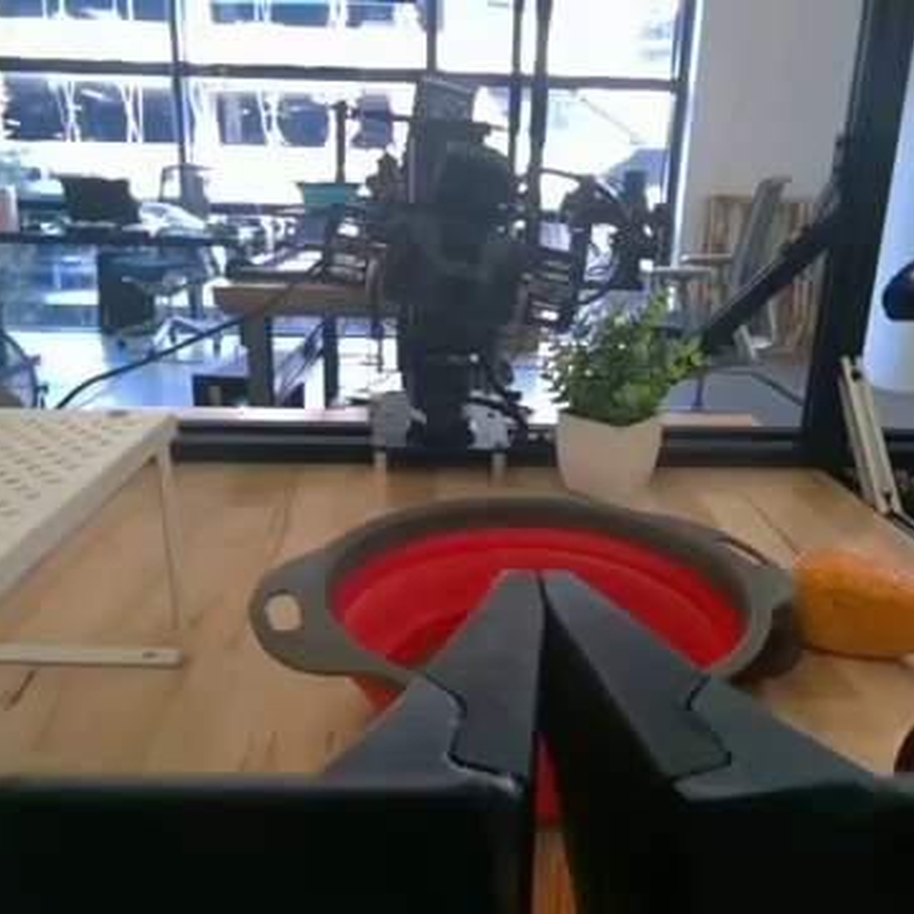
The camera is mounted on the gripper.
Operator: Distance the end effector must still advance to come level with the small orange fruit?
Robot: Roughly 30.0 cm
Operator: In tool terms, how much left/right and up/down until the tool tip points at the small orange fruit?
Robot: Right by 20.7 cm, down by 17.4 cm
